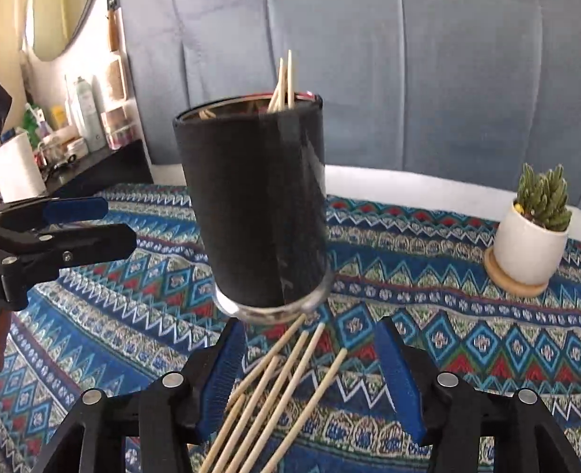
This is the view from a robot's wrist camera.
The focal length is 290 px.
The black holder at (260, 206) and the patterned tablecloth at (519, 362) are 23.2 cm apart.
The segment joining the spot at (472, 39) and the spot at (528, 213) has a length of 26.0 cm.
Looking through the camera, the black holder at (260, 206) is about 18.1 cm away.
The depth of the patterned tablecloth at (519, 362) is 16.1 cm.
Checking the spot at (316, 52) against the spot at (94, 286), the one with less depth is the spot at (94, 286).
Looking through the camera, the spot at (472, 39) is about 27.1 cm away.
